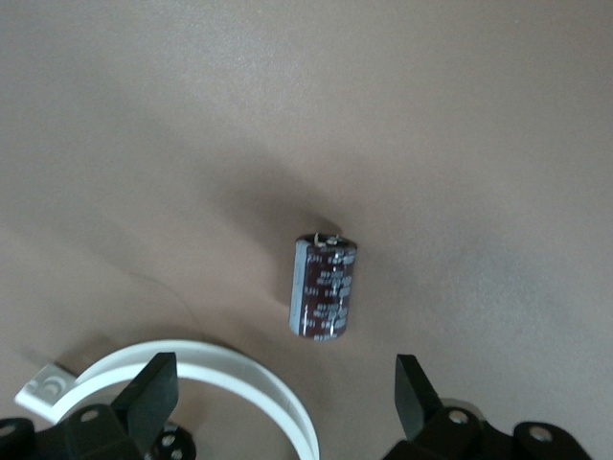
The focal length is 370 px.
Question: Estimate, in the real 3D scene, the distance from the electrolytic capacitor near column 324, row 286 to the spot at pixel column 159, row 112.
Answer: around 11.6 cm

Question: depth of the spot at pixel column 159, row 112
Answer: around 18.1 cm

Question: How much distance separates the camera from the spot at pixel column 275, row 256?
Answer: around 19.9 cm

